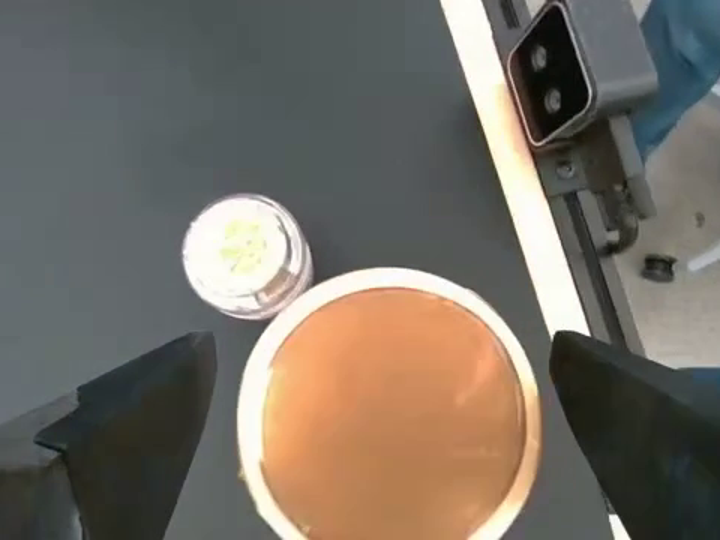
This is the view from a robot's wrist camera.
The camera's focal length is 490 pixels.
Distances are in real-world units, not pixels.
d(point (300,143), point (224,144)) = 3.4 cm
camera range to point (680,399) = 7.5 cm
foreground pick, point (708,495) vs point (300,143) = point (708,495)
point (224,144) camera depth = 21.3 cm
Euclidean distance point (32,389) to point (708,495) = 22.7 cm
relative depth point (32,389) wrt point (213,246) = 5.0 cm
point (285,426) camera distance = 9.1 cm
